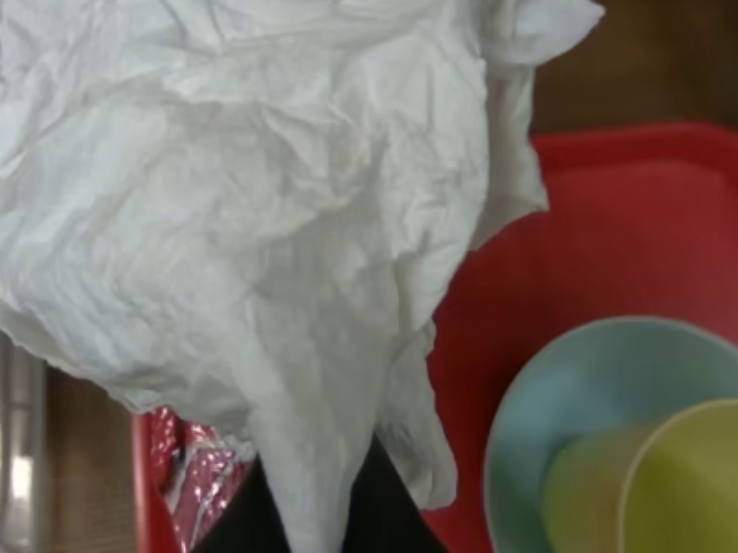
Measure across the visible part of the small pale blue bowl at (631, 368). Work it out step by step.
Real size ≈ 9.9 cm
Edge pixels: (484, 485), (731, 345)
Apparent size = √((731 − 484)² + (485 − 345)²) = 284 px
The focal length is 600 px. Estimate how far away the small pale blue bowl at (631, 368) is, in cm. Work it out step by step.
Depth = focal length × real size ÷ apparent size = 600 × 9.9 ÷ 284 = 20.9 cm
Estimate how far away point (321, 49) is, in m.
0.10
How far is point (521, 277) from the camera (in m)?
0.26
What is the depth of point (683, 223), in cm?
27.3
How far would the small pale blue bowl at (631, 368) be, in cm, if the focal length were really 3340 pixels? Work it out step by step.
Depth = focal length × real size ÷ apparent size = 3340 × 9.9 ÷ 284 = 116.4 cm
